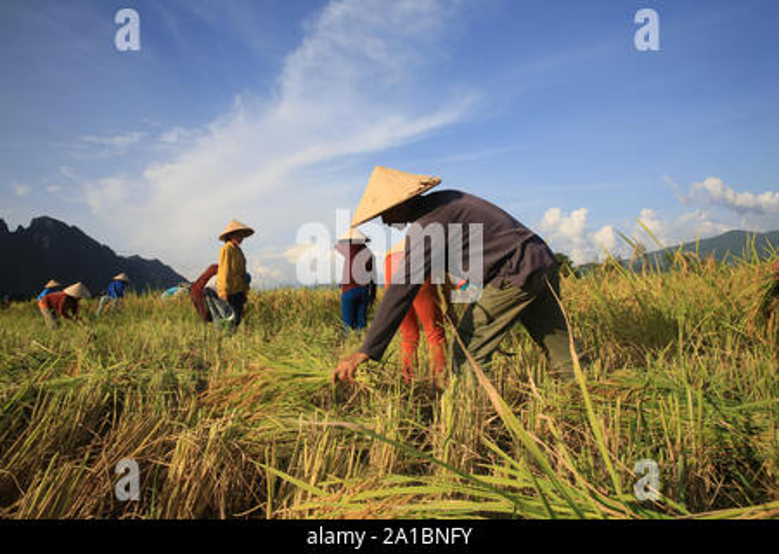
the person crouching in field at (501, 272) depth estimate	2.03 meters.
breadth of the dark trousers at (511, 312)	0.47 meters.
the conical straw hat at (390, 193) z distance from camera	2.00 meters.
the person wearing red pants at (416, 319) distance from viewpoint	2.71 meters.
